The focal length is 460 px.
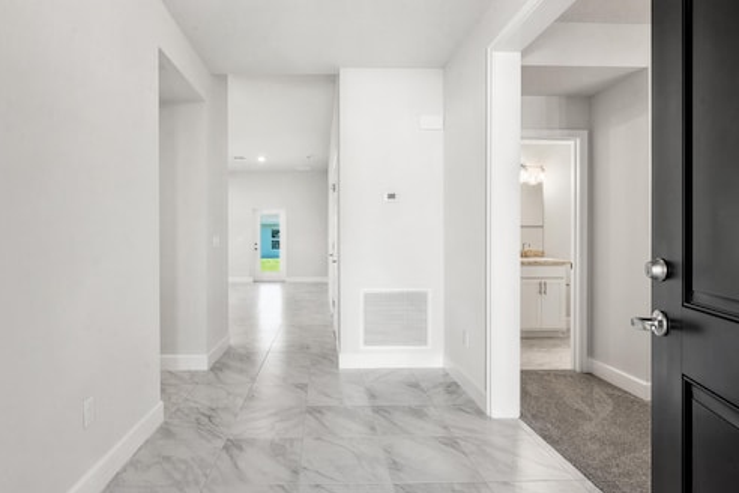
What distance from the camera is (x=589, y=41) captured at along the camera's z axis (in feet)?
11.2

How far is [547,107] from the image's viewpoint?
400cm

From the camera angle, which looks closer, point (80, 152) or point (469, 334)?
point (80, 152)

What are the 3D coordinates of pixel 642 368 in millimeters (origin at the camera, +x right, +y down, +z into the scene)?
(1936, 873, 3511)

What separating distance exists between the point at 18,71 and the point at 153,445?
1.93 m

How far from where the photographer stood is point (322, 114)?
20.2ft

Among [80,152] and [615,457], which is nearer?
[80,152]

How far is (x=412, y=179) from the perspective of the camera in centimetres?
400

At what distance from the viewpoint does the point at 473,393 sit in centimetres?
325

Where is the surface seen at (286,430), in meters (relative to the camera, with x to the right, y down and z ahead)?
(-0.49, 1.06, 2.66)

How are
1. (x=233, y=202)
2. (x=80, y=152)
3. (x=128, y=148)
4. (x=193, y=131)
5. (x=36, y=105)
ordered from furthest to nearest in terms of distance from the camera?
(x=233, y=202) → (x=193, y=131) → (x=128, y=148) → (x=80, y=152) → (x=36, y=105)

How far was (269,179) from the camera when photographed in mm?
11627

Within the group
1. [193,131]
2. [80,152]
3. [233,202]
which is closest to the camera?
[80,152]

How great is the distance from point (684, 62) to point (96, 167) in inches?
81.6

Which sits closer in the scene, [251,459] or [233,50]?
[251,459]

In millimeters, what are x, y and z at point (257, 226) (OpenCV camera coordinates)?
(-2950, -535, 11841)

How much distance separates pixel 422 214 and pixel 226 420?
7.42ft

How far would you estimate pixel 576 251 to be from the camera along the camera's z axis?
4.06 m

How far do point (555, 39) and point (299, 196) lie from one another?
883 cm

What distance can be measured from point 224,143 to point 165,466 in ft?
9.76

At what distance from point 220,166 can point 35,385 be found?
303 cm

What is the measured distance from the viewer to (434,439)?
261cm

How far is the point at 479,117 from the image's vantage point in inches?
120
